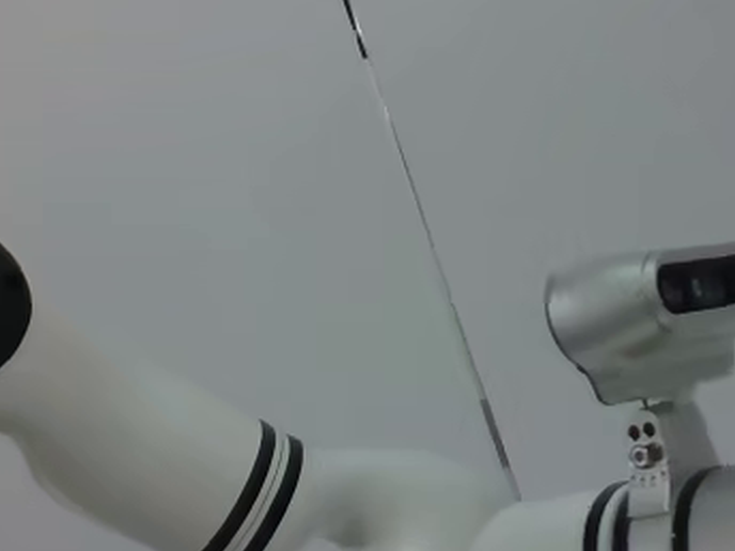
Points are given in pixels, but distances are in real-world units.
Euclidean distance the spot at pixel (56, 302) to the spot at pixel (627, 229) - 38.5cm
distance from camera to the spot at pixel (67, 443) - 50.9cm
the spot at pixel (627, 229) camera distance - 87.0cm
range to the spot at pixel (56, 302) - 88.1cm
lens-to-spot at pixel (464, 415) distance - 87.2cm
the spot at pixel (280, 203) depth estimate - 87.6cm
